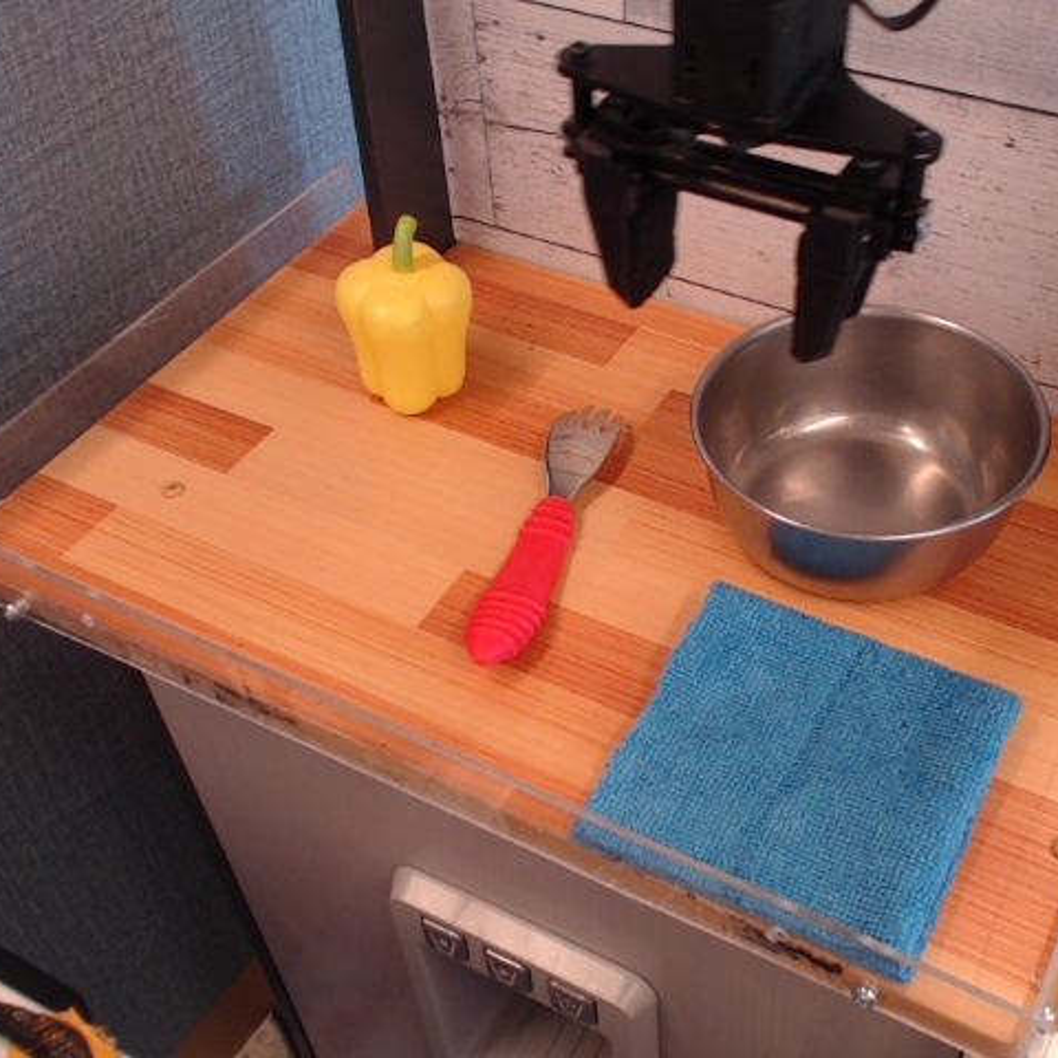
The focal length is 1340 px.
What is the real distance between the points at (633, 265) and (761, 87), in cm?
7.3
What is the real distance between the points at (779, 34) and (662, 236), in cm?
8.8
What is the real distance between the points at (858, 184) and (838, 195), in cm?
0.5
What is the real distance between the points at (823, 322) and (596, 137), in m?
0.08
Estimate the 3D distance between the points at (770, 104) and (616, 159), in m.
0.05
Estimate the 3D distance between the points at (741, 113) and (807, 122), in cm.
1.6
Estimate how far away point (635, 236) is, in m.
0.37
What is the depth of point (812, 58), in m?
0.33
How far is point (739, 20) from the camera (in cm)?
30.4
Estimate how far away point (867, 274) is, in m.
0.36
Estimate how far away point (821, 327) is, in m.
0.35
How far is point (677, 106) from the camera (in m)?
0.33
